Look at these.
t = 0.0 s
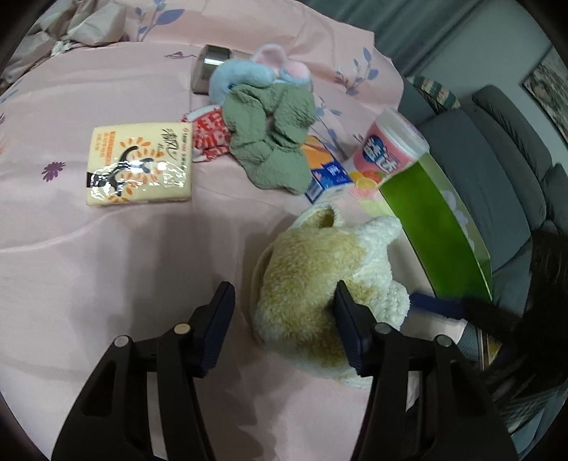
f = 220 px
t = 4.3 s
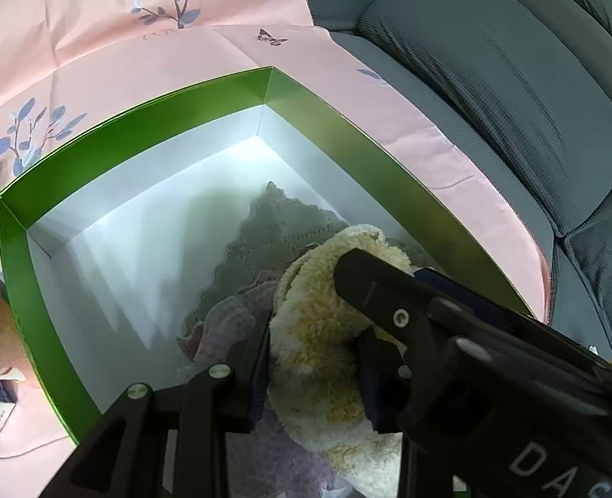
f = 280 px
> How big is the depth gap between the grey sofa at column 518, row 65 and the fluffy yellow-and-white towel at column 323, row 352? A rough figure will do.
23 cm.
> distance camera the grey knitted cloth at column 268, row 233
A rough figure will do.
18 cm.
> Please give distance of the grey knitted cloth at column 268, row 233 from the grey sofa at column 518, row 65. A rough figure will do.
56 cm.
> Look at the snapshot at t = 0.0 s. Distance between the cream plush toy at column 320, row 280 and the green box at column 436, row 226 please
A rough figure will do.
20 cm.
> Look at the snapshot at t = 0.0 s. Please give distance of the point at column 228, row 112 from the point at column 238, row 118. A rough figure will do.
1 cm.
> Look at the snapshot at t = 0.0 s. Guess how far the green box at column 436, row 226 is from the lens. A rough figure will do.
21 cm.
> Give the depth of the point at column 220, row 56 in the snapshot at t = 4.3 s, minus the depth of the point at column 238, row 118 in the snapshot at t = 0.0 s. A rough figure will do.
13 cm.
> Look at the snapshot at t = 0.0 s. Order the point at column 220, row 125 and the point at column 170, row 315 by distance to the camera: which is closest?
The point at column 170, row 315.
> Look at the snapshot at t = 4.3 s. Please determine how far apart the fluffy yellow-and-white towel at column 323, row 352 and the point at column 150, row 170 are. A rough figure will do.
16 cm.
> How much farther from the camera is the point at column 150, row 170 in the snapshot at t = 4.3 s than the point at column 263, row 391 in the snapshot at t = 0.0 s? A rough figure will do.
6 cm.
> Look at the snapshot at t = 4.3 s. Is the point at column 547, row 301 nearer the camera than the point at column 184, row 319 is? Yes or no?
No.
